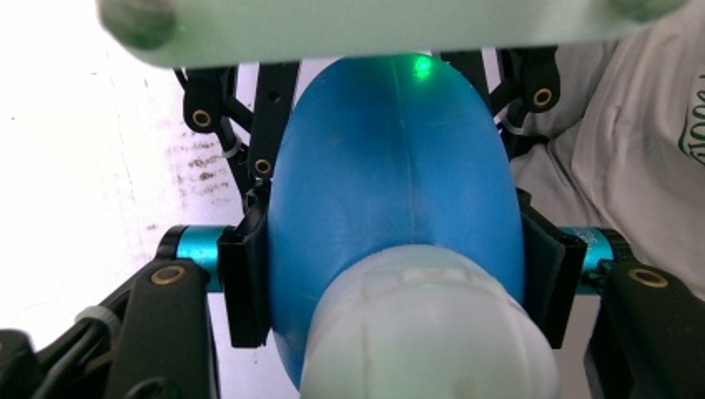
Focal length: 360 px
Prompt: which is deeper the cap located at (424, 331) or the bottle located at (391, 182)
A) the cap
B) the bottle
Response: B)

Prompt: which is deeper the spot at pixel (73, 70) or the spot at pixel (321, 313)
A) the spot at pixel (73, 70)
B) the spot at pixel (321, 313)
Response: A)

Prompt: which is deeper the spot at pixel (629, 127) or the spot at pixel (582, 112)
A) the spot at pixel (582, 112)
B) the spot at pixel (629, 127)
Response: A)

